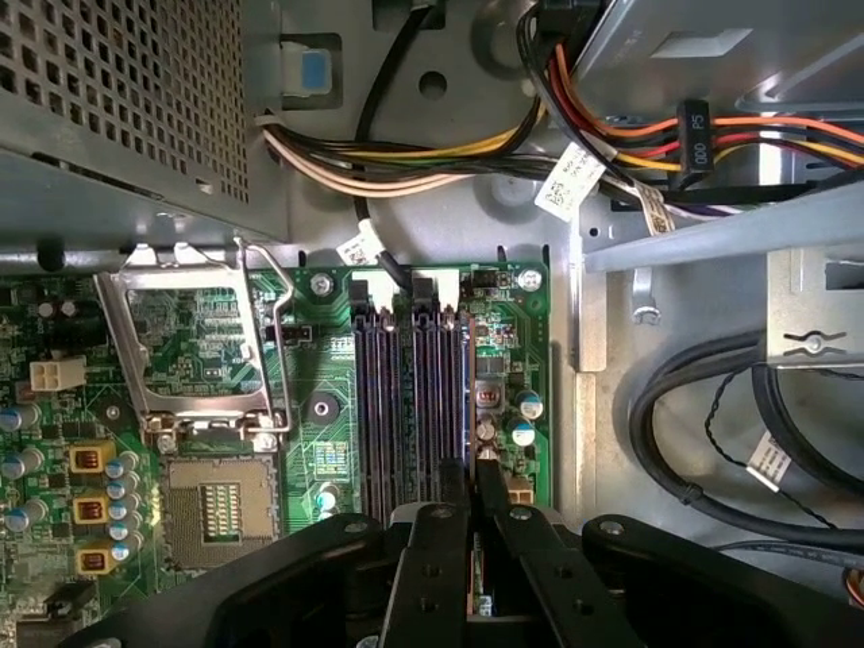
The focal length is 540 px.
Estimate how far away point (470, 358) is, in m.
0.180
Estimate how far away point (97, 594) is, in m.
0.192
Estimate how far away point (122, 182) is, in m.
0.091
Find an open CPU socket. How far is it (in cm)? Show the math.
Position in the image: (215, 500)
Endpoints: (164, 516), (277, 506)
Apparent size = √((277 − 164)² + (516 − 506)²) = 113 px
Actual size ≈ 4.1 cm
Distance from the camera = focal length × actual size / apparent size = 540 × 4.1 / 113 = 19.6 cm
